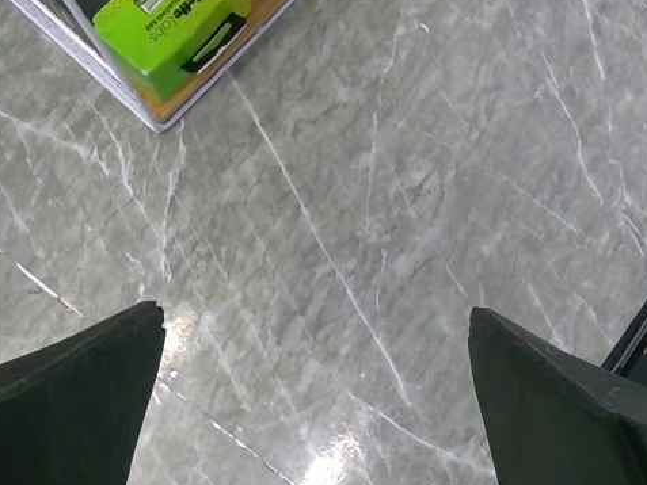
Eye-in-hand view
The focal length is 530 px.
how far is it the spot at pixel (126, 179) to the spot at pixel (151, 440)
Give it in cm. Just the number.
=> 18.9
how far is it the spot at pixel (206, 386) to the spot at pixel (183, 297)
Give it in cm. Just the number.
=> 6.7
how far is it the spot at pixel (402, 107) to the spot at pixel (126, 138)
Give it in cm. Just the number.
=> 21.0
